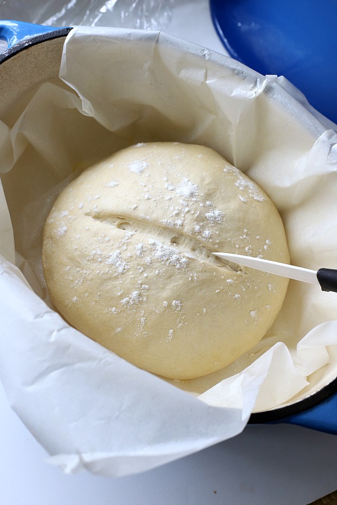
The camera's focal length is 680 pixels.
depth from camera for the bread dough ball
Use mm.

Depth: 524 mm.

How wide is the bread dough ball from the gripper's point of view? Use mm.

Looks like 195 mm.

